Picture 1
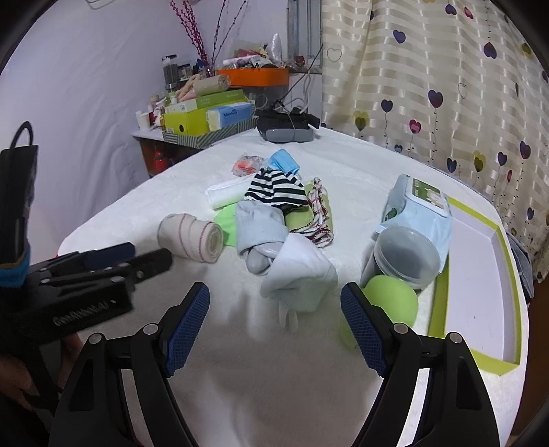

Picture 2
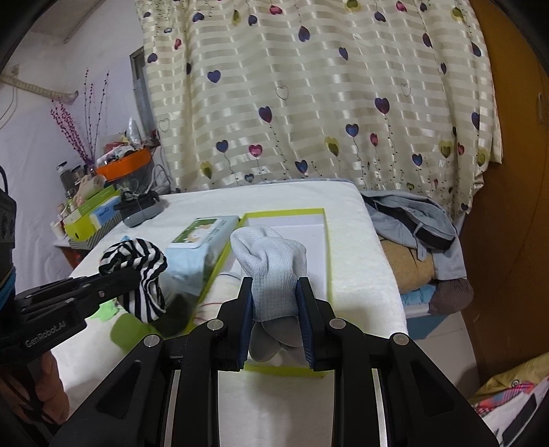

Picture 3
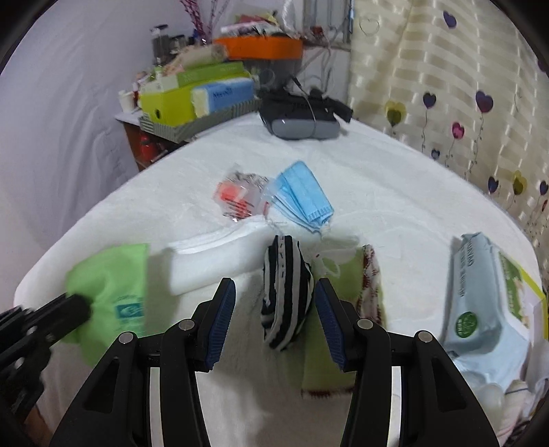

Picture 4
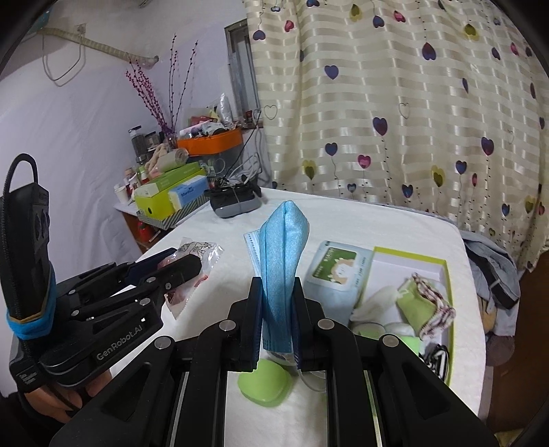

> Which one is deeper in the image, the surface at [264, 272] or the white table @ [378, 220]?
The white table @ [378, 220]
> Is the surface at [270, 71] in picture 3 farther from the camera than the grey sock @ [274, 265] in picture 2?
Yes
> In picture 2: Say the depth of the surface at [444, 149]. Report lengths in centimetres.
57.1 cm
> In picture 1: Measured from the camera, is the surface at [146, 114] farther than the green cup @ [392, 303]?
Yes
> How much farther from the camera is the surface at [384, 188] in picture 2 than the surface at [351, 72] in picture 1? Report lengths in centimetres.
25.4 cm
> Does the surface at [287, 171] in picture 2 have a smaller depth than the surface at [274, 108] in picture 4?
No
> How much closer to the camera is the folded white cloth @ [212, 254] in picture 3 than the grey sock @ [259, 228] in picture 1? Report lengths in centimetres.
4.6 cm
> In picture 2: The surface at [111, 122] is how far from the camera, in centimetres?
78.7 cm
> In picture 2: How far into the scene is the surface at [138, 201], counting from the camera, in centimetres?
55.7 cm
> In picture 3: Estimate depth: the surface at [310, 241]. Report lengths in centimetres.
19.8 cm
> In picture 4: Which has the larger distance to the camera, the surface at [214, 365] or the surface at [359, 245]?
The surface at [359, 245]
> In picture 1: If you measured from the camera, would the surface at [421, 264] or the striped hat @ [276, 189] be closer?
The surface at [421, 264]
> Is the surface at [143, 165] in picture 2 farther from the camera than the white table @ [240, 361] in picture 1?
Yes
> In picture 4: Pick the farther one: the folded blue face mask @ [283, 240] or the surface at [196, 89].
The surface at [196, 89]
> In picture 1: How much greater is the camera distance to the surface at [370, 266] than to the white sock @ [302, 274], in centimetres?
2.9 cm
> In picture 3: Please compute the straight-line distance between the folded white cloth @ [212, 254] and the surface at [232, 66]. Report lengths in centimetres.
51.0 cm
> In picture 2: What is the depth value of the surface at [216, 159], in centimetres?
74.1 cm
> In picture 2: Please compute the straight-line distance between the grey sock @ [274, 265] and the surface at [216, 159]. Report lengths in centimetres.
72.1 cm
